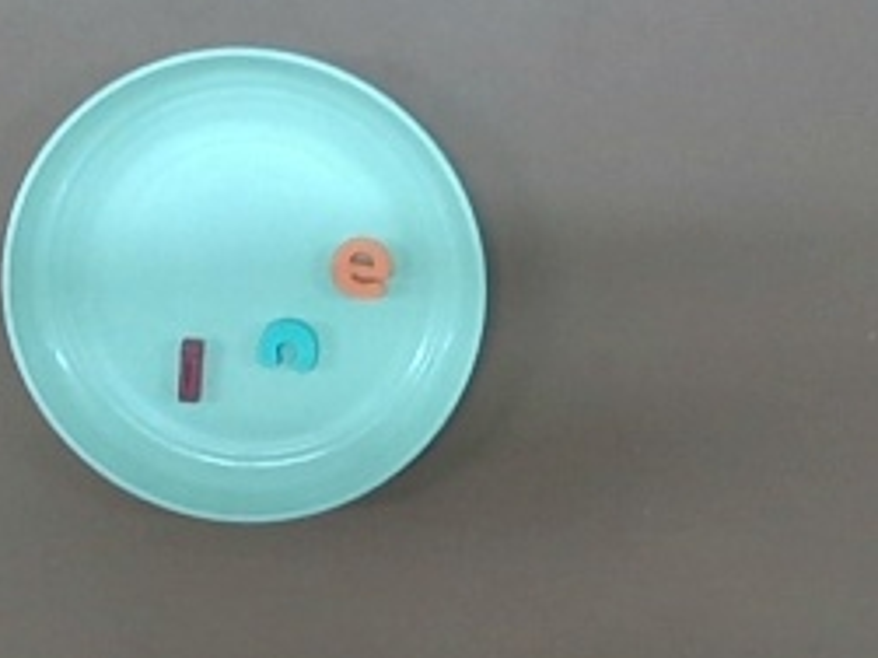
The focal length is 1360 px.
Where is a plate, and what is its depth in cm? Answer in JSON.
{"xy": [187, 211], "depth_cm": 57.1}
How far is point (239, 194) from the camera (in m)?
0.57
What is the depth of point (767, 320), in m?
0.59
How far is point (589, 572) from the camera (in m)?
0.61
